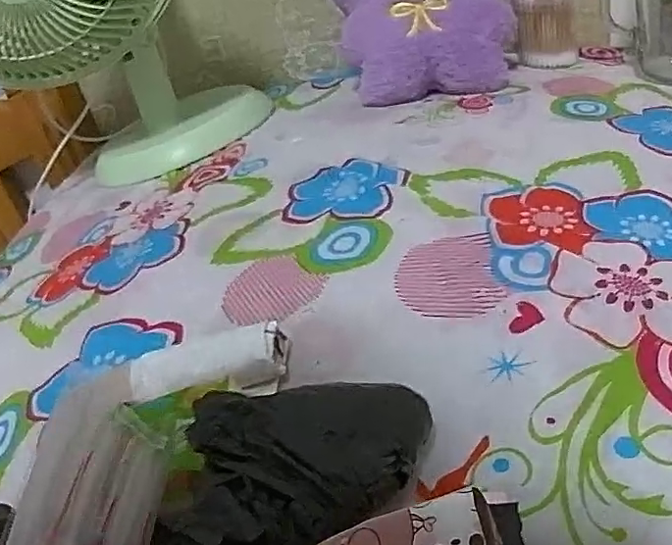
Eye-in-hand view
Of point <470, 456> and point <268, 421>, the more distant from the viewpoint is point <470, 456>.
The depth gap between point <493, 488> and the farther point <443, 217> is 5.4 inches.
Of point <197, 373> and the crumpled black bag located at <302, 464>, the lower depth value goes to the crumpled black bag located at <302, 464>.
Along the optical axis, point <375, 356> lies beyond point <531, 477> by 2.5 inches.
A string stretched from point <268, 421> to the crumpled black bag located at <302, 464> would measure 0.7 inches.
